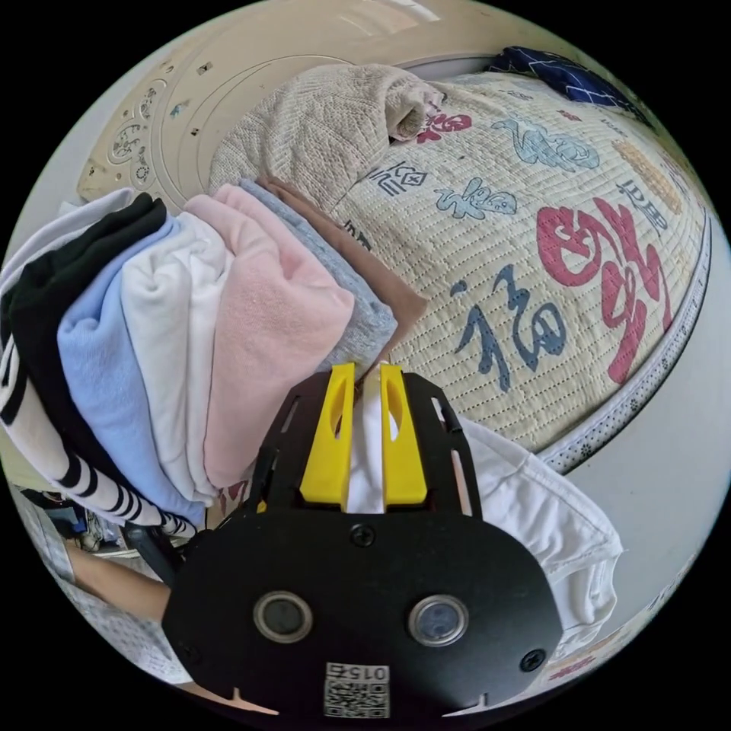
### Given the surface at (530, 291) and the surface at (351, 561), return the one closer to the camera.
surface at (351, 561)

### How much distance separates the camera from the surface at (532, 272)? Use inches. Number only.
5.1

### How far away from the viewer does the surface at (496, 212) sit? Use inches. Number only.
5.7

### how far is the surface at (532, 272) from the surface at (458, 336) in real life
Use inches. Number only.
3.3

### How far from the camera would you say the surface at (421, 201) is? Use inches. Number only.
7.1

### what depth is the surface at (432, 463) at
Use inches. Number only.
2.6

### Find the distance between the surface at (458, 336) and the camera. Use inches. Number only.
6.2

